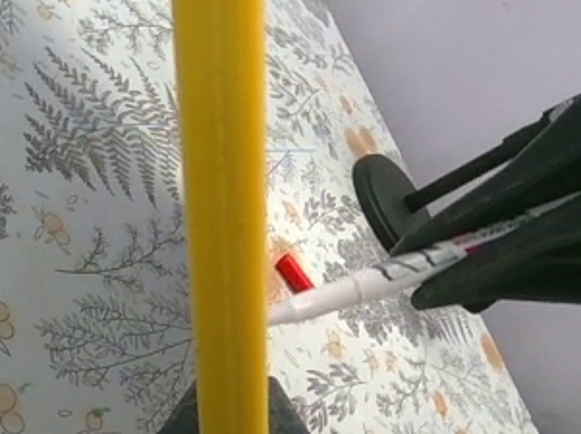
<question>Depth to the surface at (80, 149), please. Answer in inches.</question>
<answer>14.9</answer>
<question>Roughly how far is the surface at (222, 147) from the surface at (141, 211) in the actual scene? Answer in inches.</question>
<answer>13.4</answer>
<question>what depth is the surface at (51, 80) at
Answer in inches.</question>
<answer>15.3</answer>
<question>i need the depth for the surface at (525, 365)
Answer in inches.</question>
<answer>31.3</answer>
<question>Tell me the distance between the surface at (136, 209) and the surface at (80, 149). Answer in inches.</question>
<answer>1.6</answer>
